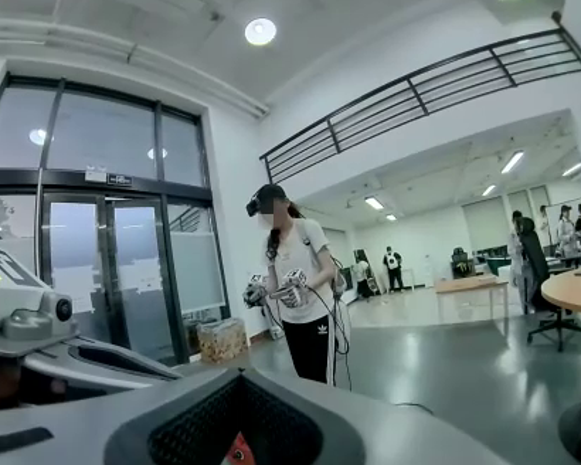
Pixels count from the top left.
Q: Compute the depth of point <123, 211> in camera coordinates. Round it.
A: 2.4 metres
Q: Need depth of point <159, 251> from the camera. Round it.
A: 2.7 metres
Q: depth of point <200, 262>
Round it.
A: 3.2 metres
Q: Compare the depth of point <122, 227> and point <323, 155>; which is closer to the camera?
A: point <122, 227>
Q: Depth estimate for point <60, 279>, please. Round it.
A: 1.5 metres
